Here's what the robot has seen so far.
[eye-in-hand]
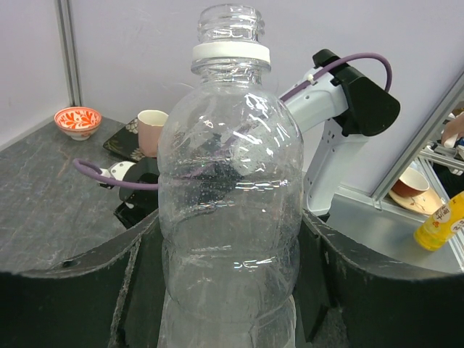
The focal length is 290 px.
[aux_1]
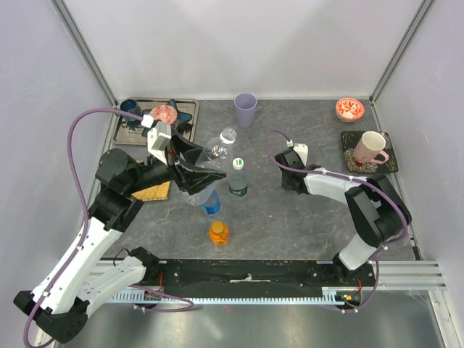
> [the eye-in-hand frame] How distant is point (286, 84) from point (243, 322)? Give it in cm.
About 74cm.
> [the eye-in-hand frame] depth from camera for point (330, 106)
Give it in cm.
About 39cm.
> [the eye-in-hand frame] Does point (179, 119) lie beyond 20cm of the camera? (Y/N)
N.
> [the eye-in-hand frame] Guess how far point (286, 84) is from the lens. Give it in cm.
About 76cm.
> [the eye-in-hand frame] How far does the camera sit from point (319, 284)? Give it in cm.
About 10cm.
